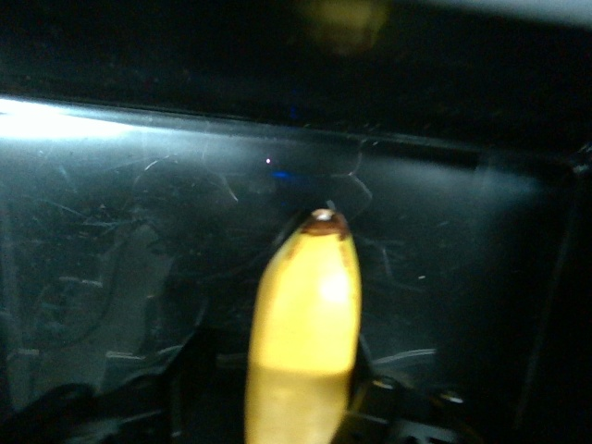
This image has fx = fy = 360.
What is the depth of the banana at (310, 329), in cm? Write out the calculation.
Physical span ≈ 3.1 cm
Edge pixels: (254, 321), (357, 336)
Span in pixels = √((357 − 254)² + (336 − 321)²) = 104 px
Distance from the camera = focal length × physical span / span in pixels = 360 × 3.1 / 104 = 10.7 cm
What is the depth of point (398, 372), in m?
0.15
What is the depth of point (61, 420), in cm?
9.5
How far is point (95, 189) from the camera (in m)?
0.14
